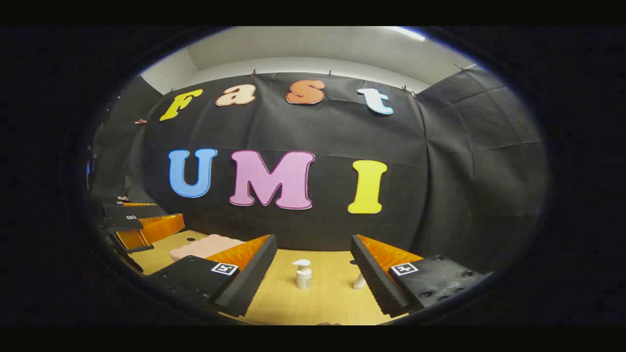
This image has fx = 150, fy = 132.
1. Can you tell how far pixel column 314, row 243 is from the camera (centimetres)? Round it.
63 centimeters.
2. Estimate how far from the lens pixel column 413, row 162 is. [centimetres] Round it.
62 centimeters.
3. Camera-to-pixel column 271, row 174 range (centimetres)? Round it.
57 centimeters.
4. Estimate the distance between the camera and pixel column 289, row 229. [centimetres] Round it.
61 centimeters.
5. Estimate the camera's range to pixel column 417, row 144. [centimetres] Round it.
61 centimeters.
